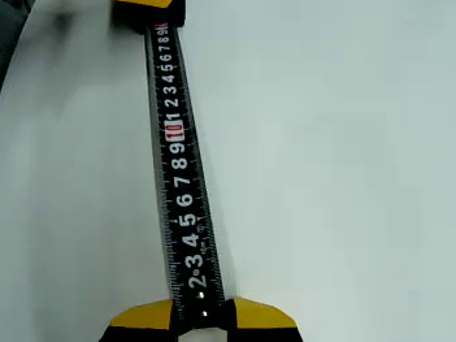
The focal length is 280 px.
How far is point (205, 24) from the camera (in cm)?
20.0
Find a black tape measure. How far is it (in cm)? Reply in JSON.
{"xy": [190, 247], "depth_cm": 11.6}
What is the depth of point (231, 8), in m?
0.206
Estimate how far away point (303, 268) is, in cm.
13.2
